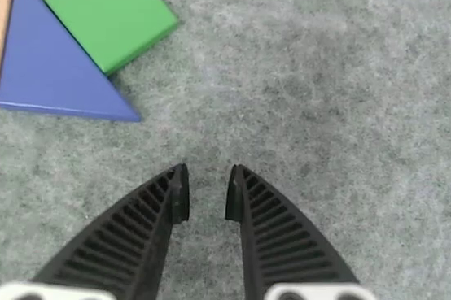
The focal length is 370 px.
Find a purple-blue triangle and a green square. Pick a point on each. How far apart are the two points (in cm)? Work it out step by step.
Purple-blue triangle: pixel (50, 68), depth ≈ 12.8 cm
Green square: pixel (109, 8), depth ≈ 13.7 cm
Gap across the image ≈ 3.0 cm
Depth gap = 13.7 - 12.8 = 0.9 cm
Distance = sqrt(gap across the image^2 + depth gap^2) = sqrt(3.0^2 + 0.9^2) = 3.1 cm
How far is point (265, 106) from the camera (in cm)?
15.7
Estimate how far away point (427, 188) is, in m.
0.17
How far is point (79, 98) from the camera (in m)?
0.13
